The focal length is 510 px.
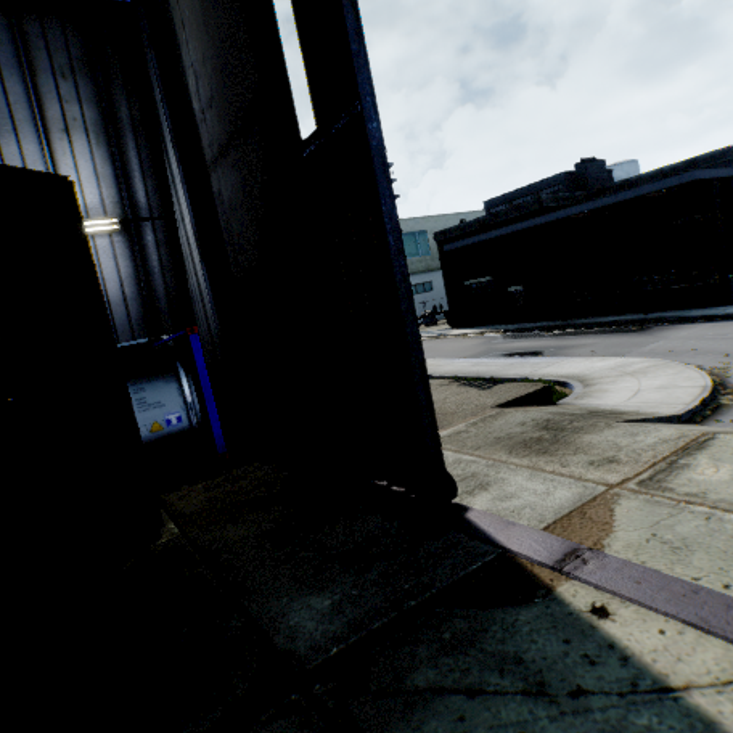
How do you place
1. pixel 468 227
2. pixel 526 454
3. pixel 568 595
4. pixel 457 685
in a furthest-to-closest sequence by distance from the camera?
pixel 468 227
pixel 526 454
pixel 568 595
pixel 457 685

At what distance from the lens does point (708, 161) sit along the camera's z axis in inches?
986

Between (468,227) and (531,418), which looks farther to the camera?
(468,227)

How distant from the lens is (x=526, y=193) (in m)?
33.8

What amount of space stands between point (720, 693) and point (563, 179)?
107 feet

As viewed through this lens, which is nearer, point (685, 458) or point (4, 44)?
point (685, 458)

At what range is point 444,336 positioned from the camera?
3527 cm

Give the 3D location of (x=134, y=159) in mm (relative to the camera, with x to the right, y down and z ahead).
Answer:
(-5886, -5257, 13181)

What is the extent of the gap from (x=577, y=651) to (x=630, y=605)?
721 mm

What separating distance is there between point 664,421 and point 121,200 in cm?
1350

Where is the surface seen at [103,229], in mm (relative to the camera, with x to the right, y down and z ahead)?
(-6440, -3383, 12761)

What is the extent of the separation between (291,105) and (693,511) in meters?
7.08

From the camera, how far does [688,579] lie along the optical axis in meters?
4.34

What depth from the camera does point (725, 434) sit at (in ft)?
23.6

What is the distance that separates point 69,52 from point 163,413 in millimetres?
8676

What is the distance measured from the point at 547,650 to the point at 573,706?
21.3 inches

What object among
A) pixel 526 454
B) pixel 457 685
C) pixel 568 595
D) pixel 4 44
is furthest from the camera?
pixel 4 44

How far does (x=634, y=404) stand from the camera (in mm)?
11122

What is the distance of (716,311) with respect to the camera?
2151 centimetres

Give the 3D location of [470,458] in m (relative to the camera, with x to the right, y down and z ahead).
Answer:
(1.71, 1.51, 8.39)

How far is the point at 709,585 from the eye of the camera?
421cm

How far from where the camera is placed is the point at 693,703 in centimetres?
319

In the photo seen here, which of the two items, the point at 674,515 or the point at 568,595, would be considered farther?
the point at 674,515
